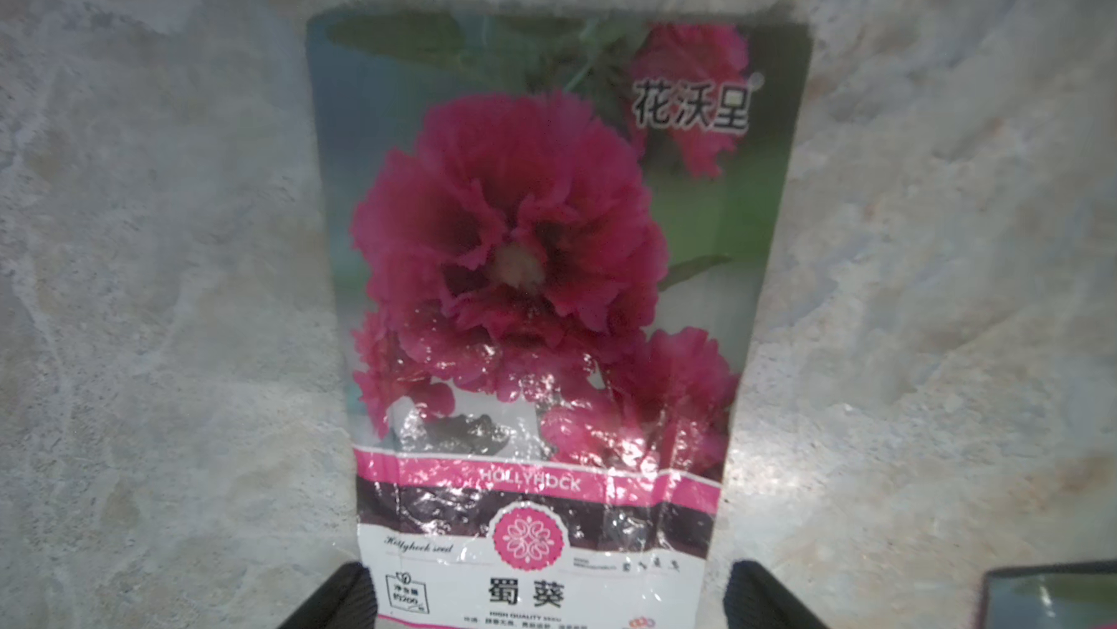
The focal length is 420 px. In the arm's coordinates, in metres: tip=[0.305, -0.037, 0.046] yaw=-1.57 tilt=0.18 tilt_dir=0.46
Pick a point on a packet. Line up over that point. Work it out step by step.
Packet: at (553, 164)
Spot straight below the gripper: (557, 476)
Error right in the image ≈ -0.002 m
Error up in the image ≈ 0.084 m
Image right, in the arm's axes = (cos(yaw), sin(yaw)) = (cos(-1.57), sin(-1.57)) = (0.001, -1.000)
Image up, in the arm's axes = (-sin(yaw), cos(yaw)) = (1.000, 0.001)
Move = error right × image right + error up × image up = -0.002 × (0.001, -1.000) + 0.084 × (1.000, 0.001) = (0.084, 0.002) m
Target = tip + move = (0.305, -0.037) + (0.084, 0.002) = (0.389, -0.035) m
Distance to move = √(0.084² + 0.002²) = 0.084 m
Lined up already (within 0.02 m)? 0.084 ≥ 0.02, so no
